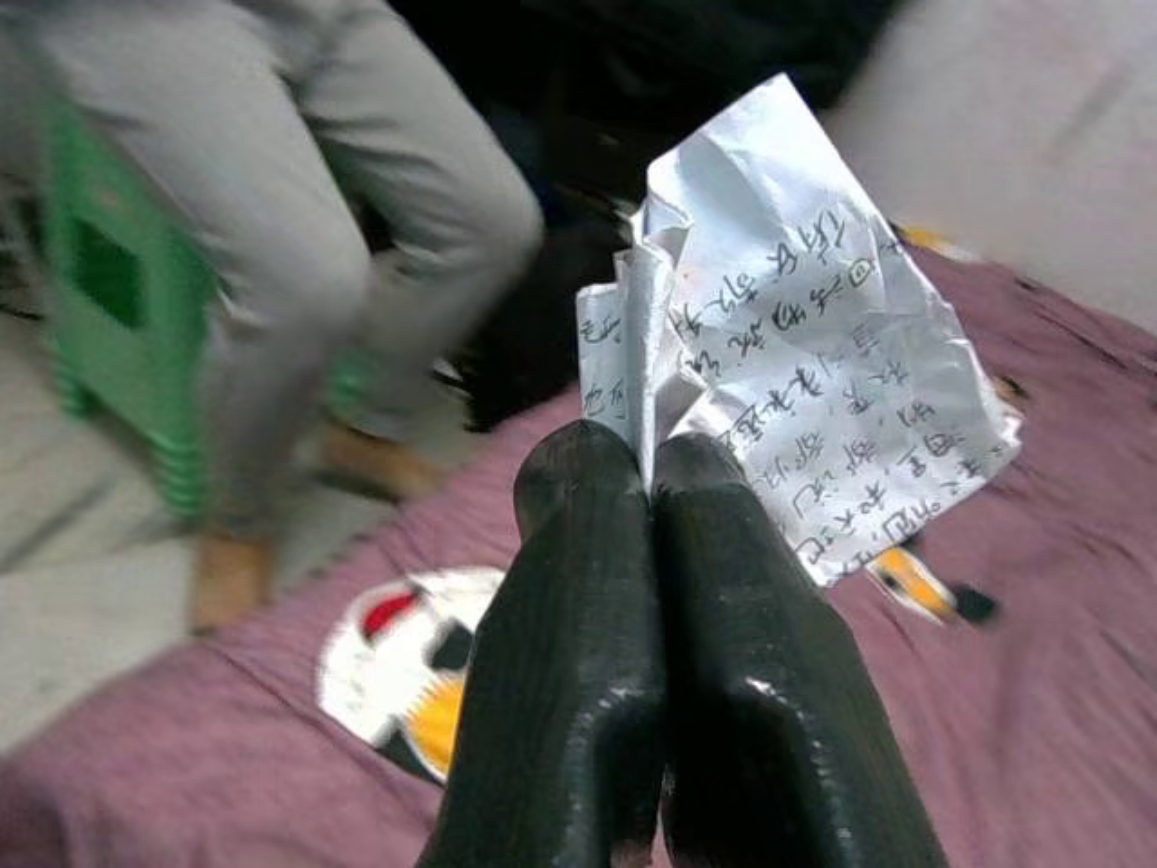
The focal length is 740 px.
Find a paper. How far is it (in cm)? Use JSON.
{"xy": [769, 320], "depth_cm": 11.5}
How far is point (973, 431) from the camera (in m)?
0.12
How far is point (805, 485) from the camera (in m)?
0.12
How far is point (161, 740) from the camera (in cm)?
37.5
